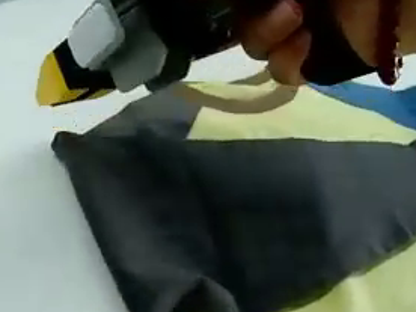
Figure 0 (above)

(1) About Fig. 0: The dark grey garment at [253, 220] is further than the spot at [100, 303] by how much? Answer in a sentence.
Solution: Compared with the spot at [100, 303], the dark grey garment at [253, 220] is farther from the lens by 4.2cm.
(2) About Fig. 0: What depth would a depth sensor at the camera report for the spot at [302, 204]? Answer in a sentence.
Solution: Seen from the camera, the spot at [302, 204] lies at a depth of 17.9cm.
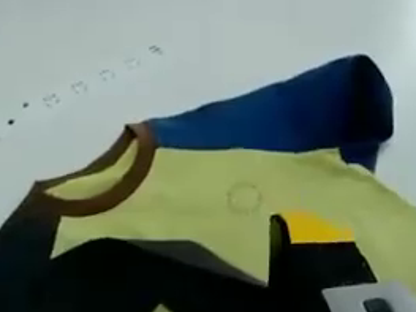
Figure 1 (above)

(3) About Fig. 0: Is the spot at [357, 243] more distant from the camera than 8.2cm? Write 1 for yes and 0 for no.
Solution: 1
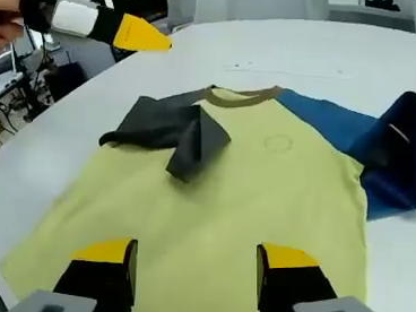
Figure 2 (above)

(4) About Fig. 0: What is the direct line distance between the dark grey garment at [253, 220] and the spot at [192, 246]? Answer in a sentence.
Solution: The 3D distance between the dark grey garment at [253, 220] and the spot at [192, 246] comes to 3.7cm.
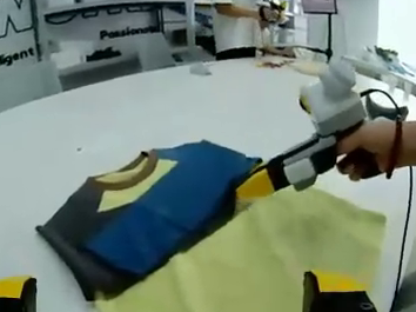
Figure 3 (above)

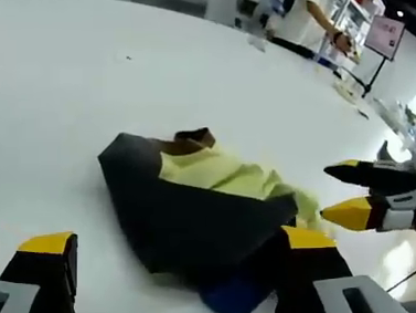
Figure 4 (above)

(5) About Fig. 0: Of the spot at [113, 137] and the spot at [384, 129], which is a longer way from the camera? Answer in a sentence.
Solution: Of the spot at [113, 137] and the spot at [384, 129], the one with the larger depth is the spot at [384, 129].
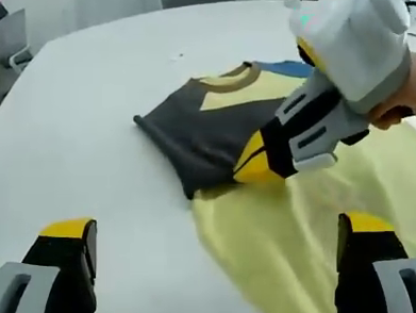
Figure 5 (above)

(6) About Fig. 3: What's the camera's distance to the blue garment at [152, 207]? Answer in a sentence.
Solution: The range from the camera to the blue garment at [152, 207] is 33.5cm.
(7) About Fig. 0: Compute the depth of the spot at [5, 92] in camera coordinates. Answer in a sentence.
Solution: The depth of the spot at [5, 92] is 26.4cm.
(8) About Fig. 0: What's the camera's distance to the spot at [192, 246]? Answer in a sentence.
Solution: Measured from the camera, the spot at [192, 246] is 14.8cm away.
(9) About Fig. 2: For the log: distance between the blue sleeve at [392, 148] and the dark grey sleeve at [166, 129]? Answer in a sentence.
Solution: Measured point to point, the blue sleeve at [392, 148] and the dark grey sleeve at [166, 129] are 29.0cm apart.
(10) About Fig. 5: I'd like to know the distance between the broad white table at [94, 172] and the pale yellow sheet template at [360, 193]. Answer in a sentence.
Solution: The distance separating the broad white table at [94, 172] and the pale yellow sheet template at [360, 193] is roughly 30.3cm.
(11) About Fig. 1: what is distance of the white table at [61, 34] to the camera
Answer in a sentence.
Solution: The depth of the white table at [61, 34] is 49.6cm.
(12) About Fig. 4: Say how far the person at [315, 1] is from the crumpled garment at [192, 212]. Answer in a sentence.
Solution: A string stretched from the person at [315, 1] to the crumpled garment at [192, 212] would measure 149.5cm.
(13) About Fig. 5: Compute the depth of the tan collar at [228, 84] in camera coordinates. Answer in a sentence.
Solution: In camera coordinates, the tan collar at [228, 84] has a depth of 35.3cm.
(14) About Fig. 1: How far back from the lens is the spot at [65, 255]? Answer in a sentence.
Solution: From the lens, the spot at [65, 255] is about 25.7cm away.
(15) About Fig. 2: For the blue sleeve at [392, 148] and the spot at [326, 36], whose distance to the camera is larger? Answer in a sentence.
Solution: Of the blue sleeve at [392, 148] and the spot at [326, 36], the more remote from the camera is the spot at [326, 36].
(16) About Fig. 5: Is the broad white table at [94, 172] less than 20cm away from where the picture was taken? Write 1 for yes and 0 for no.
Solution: 0
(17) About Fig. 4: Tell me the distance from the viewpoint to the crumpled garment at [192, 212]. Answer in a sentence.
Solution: The crumpled garment at [192, 212] sits 19.4cm from the camera.
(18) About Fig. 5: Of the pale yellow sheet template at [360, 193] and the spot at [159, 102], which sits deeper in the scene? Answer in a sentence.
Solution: Comparing how far the pale yellow sheet template at [360, 193] and the spot at [159, 102] are from the camera, the farther is the spot at [159, 102].
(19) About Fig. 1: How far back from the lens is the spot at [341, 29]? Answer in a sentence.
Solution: From where the picture was taken, the spot at [341, 29] is about 50.9cm away.
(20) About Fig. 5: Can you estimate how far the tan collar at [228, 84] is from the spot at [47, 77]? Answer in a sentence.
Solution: The straight-line distance between the spot at [47, 77] and the tan collar at [228, 84] is 46.5cm.
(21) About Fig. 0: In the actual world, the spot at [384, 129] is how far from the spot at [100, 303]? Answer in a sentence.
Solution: The direct distance between the spot at [384, 129] and the spot at [100, 303] works out to 28.1cm.
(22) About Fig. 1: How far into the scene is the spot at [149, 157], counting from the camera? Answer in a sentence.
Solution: Seen from the camera, the spot at [149, 157] lies at a depth of 33.3cm.
